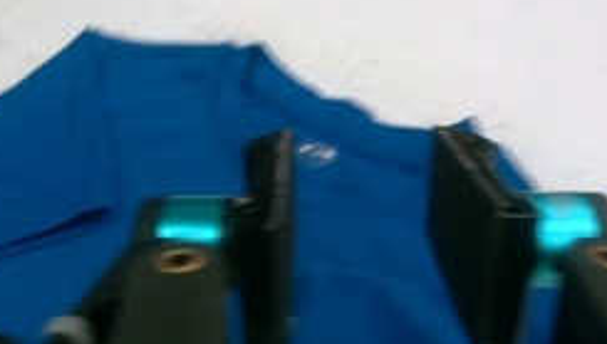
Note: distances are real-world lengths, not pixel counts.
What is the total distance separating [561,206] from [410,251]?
12.4 centimetres

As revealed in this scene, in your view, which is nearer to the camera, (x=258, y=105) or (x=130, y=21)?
(x=258, y=105)

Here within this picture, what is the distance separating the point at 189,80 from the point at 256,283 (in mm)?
214

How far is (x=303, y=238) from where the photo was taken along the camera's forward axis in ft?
0.700

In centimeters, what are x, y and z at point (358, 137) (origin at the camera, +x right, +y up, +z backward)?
(2.5, 1.6, -24.5)

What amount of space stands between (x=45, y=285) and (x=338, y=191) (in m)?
0.121

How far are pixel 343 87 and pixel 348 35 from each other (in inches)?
1.76

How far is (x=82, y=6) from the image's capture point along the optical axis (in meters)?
0.345

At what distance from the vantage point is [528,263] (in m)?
0.081

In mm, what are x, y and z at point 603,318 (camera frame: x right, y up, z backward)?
(35, -17, -62)

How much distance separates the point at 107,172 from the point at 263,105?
0.079 metres

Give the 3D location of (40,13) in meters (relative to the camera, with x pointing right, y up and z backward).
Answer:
(-0.166, 0.101, -0.342)

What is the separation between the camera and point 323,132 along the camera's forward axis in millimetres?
249

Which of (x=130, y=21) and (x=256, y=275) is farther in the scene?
(x=130, y=21)

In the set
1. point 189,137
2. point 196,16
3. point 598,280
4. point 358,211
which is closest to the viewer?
point 598,280

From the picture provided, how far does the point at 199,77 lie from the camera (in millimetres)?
279

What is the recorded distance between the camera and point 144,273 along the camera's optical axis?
0.071 m

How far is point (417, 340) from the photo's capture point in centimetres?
18.0

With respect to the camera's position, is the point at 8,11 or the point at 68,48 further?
the point at 8,11

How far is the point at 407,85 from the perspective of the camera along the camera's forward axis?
0.272 m

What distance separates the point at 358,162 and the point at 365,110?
0.033 meters

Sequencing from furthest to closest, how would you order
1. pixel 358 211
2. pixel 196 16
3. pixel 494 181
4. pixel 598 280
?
pixel 196 16
pixel 358 211
pixel 494 181
pixel 598 280

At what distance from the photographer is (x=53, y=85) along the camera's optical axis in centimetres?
27.8
